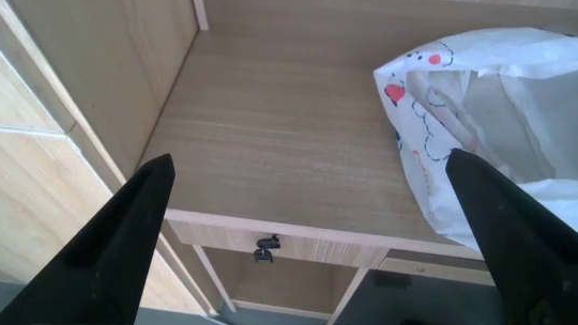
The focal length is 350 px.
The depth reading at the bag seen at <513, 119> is 480 mm.
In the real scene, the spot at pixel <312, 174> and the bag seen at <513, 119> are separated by 288 mm, point to point.
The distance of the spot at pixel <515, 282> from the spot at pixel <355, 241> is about 299 mm.
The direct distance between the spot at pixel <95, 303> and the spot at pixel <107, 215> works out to 25 mm.
